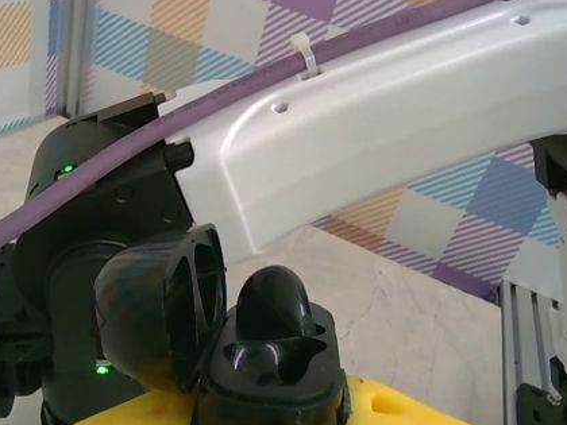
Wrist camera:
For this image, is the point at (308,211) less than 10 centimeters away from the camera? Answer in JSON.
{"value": false}
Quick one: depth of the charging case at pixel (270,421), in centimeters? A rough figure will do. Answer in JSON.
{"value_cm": 6}
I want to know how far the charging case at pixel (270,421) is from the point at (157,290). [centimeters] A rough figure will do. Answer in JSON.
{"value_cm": 2}
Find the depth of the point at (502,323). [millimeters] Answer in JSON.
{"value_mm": 676}
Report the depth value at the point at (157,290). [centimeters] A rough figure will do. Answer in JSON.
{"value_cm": 7}
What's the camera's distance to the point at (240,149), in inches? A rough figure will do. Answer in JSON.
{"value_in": 7}
